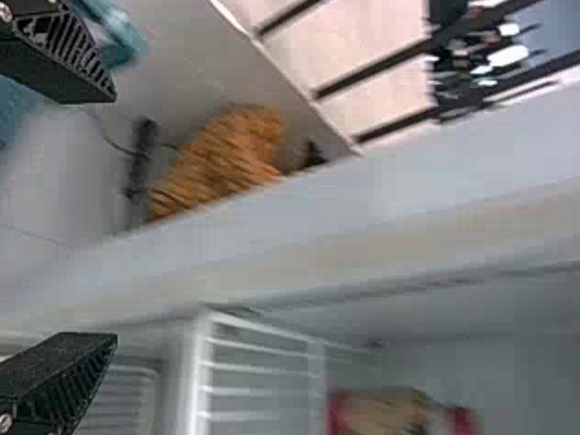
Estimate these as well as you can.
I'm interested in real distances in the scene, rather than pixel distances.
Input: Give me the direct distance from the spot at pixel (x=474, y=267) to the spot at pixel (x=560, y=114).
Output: 3.7 in.
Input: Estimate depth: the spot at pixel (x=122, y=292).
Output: 11.1 in.
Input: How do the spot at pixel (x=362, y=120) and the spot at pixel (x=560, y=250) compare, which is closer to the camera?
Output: The spot at pixel (x=560, y=250).
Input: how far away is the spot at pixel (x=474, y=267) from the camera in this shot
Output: 8.8 in.
